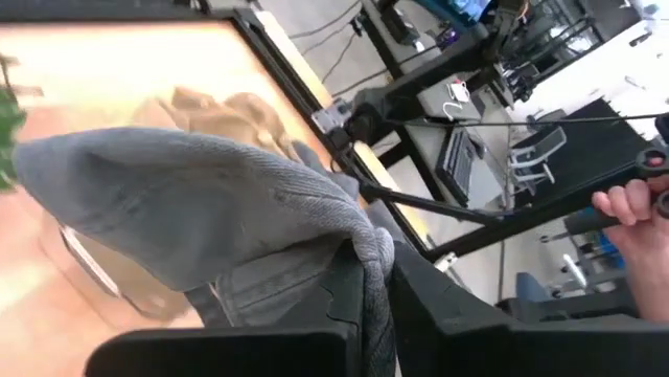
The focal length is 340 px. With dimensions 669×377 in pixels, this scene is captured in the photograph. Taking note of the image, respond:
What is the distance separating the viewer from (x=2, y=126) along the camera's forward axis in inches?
10.38

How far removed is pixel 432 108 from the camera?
1.06 meters

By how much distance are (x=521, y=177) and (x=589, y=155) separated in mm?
824

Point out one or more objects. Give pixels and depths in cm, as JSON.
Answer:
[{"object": "grey hat", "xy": [372, 251], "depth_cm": 9.2}]

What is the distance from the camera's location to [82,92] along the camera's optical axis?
45.4 centimetres

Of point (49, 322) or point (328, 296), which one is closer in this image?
point (328, 296)

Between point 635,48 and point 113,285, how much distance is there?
5.86 metres

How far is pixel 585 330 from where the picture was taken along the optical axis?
0.03 meters

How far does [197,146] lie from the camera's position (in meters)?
0.12

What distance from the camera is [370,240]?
0.313ft

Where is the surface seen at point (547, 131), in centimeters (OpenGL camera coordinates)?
(291.2, 83.9, -465.9)

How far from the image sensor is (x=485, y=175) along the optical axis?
4.506ft

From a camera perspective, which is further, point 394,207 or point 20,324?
point 394,207

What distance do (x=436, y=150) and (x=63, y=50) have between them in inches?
38.60

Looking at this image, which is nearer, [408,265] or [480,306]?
[480,306]

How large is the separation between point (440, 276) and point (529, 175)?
510.0 cm

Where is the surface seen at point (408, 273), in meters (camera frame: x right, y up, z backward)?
(0.017, -0.019, -0.079)

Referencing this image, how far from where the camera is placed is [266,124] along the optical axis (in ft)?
1.24
